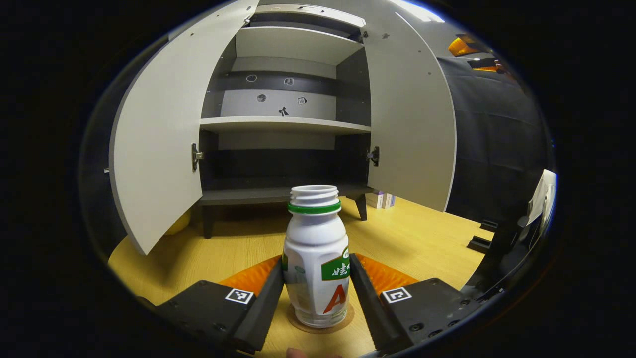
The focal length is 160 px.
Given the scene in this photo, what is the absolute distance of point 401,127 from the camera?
12.04 inches

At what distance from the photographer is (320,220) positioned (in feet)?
0.33

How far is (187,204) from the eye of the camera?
0.702ft

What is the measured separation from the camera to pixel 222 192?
0.35 meters

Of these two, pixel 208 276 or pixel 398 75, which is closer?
pixel 208 276

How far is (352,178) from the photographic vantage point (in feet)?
1.69

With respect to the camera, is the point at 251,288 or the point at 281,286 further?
the point at 281,286

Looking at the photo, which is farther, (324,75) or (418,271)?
(324,75)

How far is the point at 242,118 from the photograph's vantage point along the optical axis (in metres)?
0.28

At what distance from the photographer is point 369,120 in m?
0.43

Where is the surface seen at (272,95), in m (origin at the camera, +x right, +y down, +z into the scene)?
(-0.178, -0.393, 0.531)

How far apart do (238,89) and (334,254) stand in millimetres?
689

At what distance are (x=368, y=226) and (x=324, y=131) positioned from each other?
1.179ft

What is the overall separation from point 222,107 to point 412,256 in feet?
2.65

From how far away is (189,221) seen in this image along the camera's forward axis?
0.34 meters

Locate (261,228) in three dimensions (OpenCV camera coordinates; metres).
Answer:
(-0.155, 0.149, 0.411)

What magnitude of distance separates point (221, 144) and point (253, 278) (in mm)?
557
